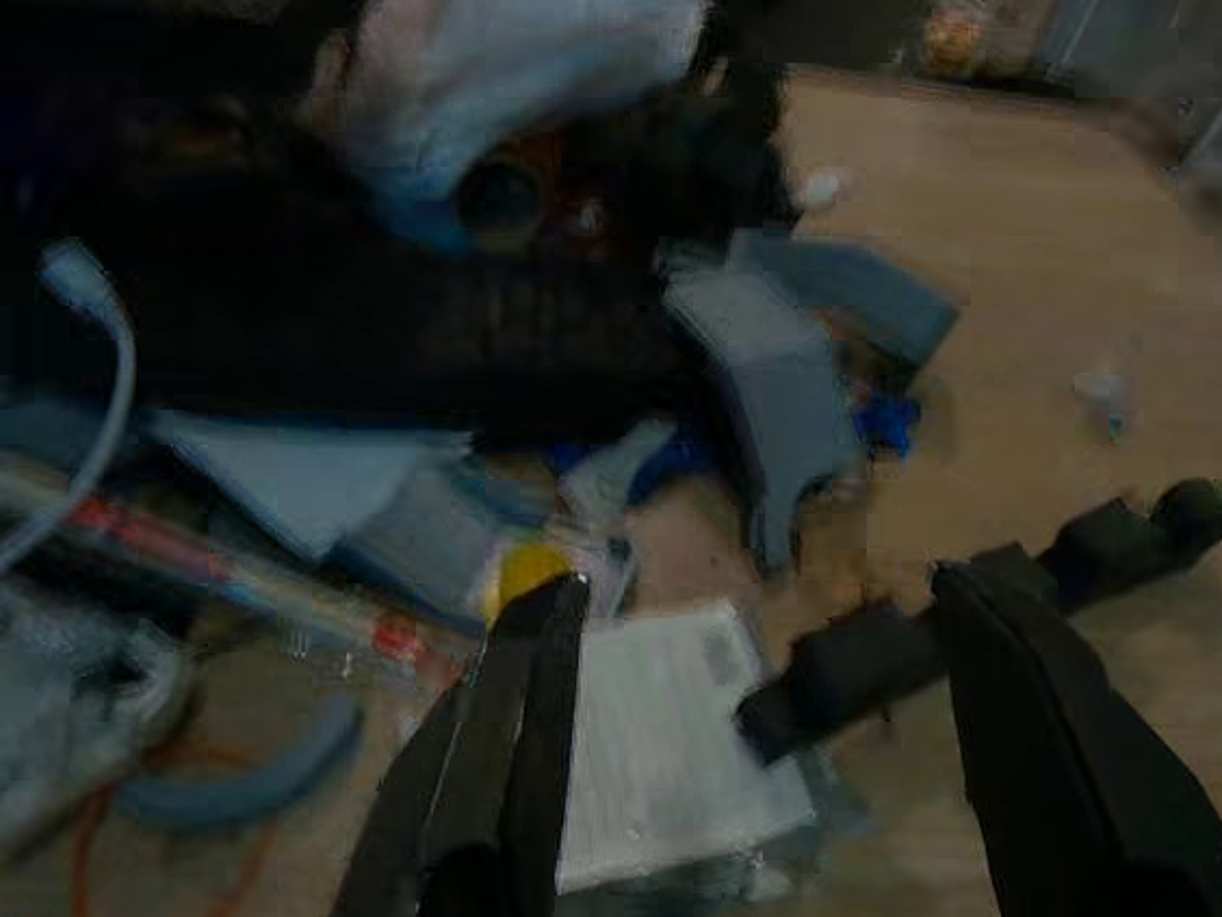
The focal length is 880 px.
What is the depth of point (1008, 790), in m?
0.087
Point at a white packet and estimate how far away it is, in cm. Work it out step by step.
Location: (661, 748)
Endpoints: (647, 616), (716, 907)
Size in pixels = √((716 - 647)² + (907 - 616)²) = 299 px
True size ≈ 7.5 cm
Depth = focal length × true size / size in pixels = 880 × 7.5 / 299 = 22.1 cm
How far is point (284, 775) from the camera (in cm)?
21.0
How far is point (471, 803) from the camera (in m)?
0.070
